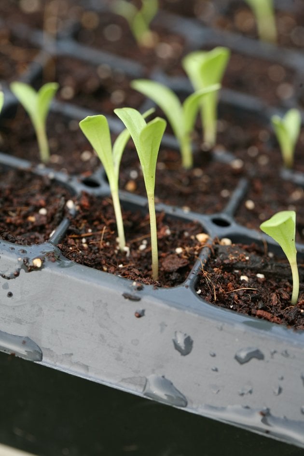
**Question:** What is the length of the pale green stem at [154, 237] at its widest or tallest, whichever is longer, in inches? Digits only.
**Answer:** 1

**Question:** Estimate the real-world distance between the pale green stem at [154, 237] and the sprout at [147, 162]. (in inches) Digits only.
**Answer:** 1

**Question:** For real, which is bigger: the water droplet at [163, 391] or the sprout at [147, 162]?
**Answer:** sprout

